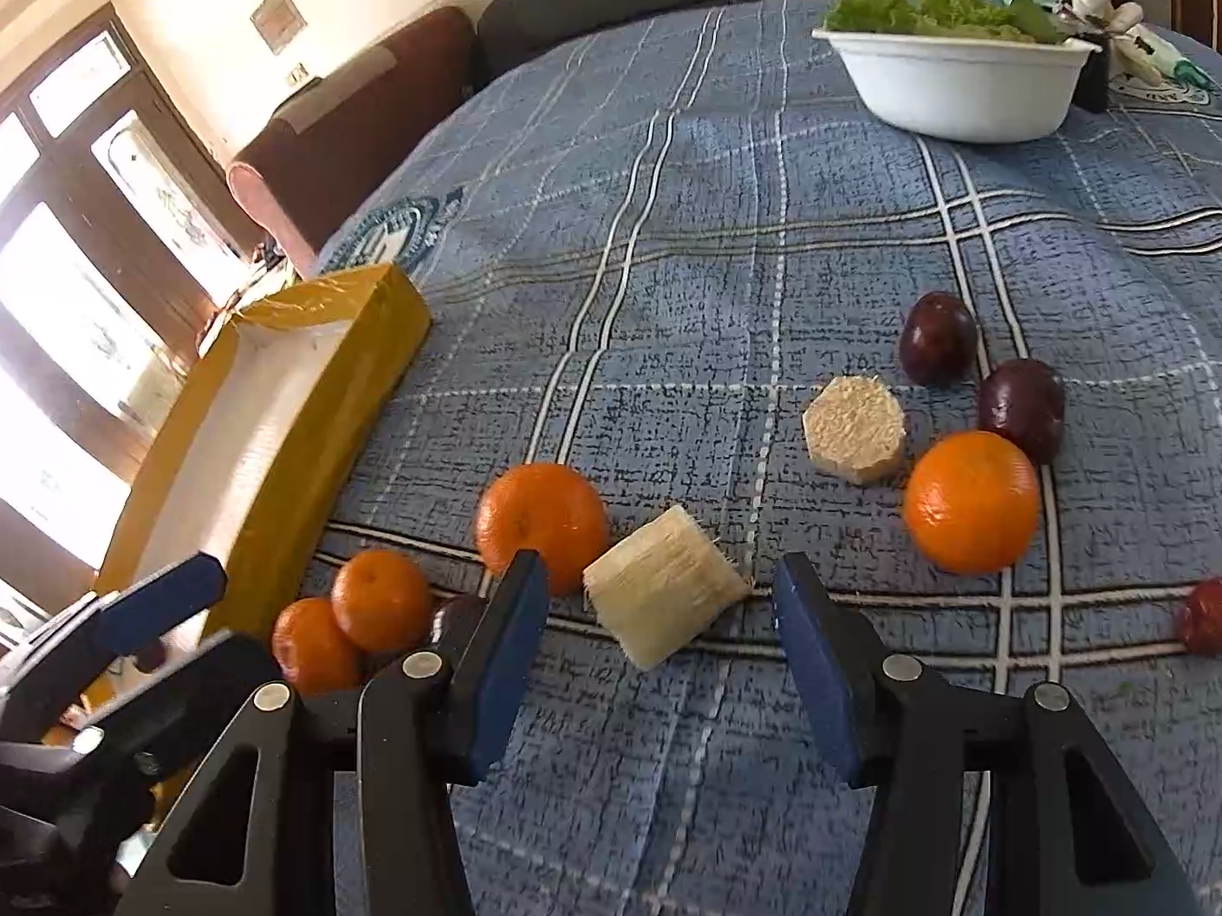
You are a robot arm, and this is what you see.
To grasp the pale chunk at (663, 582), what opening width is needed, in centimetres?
3.2

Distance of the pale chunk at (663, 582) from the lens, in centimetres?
11.8

